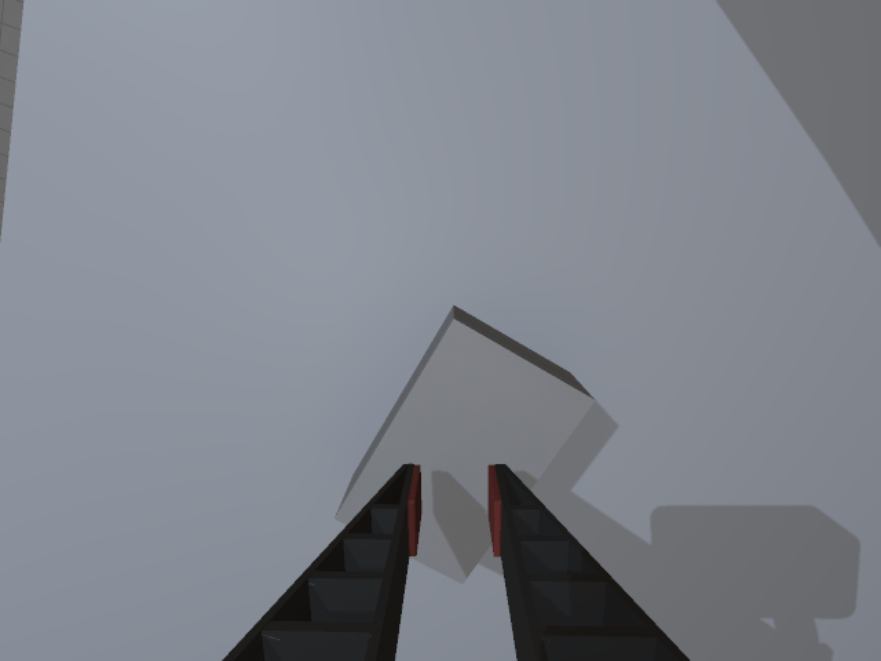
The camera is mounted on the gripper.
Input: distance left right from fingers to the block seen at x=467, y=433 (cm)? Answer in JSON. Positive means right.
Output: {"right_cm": 0.4}
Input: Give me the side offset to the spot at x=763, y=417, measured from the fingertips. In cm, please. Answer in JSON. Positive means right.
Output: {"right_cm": 12.8}
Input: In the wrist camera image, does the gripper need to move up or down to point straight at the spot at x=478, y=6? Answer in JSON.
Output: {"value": "up"}
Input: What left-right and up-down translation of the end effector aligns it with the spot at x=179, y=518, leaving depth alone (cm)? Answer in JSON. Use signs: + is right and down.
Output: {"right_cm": -12.7, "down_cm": 4.5}
